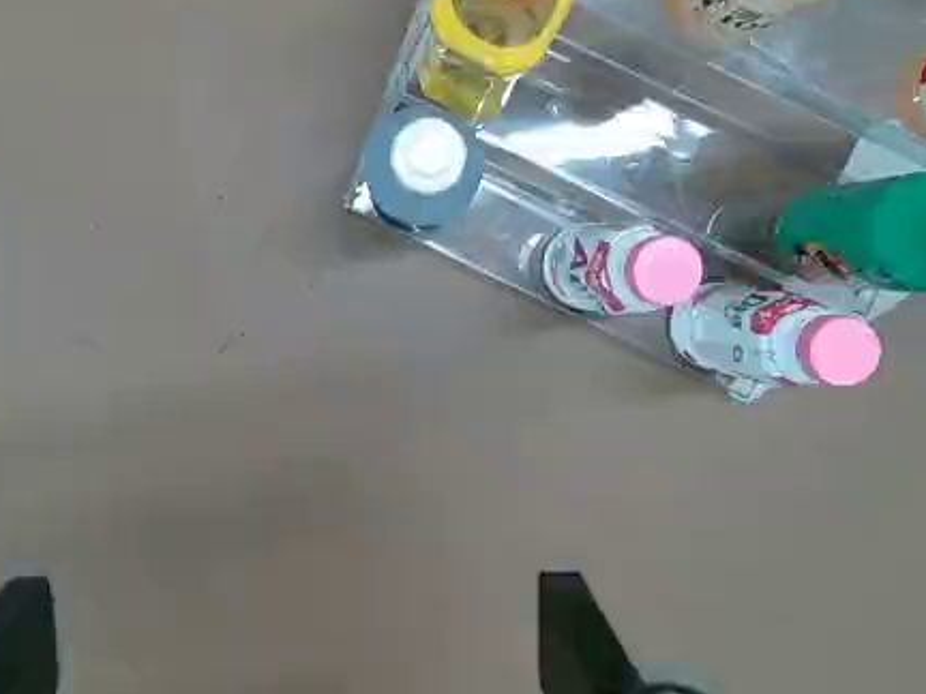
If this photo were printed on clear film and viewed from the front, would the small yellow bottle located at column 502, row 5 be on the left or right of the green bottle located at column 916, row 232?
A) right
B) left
B) left

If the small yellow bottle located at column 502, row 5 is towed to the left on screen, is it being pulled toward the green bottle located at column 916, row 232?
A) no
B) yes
A) no

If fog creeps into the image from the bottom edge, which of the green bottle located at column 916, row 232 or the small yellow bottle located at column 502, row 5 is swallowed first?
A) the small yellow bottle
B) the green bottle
B) the green bottle

